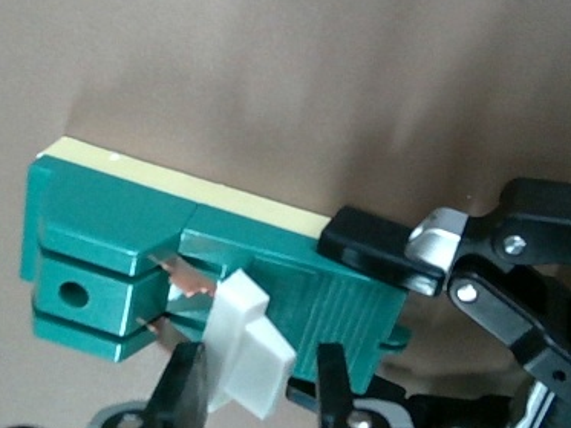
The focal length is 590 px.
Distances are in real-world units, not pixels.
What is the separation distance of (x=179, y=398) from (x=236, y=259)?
0.04 m

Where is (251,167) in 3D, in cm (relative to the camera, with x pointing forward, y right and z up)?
(18.6, -1.1, 1.5)

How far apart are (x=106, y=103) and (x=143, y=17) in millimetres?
30

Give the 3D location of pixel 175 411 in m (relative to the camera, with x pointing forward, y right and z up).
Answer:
(0.132, -0.024, -0.043)

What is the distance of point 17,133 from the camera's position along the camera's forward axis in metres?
0.20

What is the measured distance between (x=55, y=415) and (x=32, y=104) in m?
0.13

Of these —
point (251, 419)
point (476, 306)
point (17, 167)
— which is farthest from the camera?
point (251, 419)

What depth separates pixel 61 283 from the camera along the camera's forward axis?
16.3 cm

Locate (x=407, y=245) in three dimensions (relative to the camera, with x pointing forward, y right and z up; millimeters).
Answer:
(163, 34, -8)

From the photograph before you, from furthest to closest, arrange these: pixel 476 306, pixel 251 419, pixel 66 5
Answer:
pixel 251 419 → pixel 66 5 → pixel 476 306

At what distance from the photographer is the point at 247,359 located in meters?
0.16

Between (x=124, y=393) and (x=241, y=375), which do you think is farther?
(x=124, y=393)

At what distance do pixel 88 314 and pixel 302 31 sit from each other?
0.10 m

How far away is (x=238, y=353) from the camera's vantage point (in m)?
0.16

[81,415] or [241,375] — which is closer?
[241,375]

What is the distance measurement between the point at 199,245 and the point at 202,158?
3.4 centimetres

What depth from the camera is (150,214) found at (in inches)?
6.60

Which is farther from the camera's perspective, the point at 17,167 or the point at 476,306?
the point at 17,167

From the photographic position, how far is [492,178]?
17.5 cm

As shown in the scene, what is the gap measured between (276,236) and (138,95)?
6.1 centimetres

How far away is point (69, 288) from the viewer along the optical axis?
167mm

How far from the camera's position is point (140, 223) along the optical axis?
16.4cm

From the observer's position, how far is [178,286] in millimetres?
171
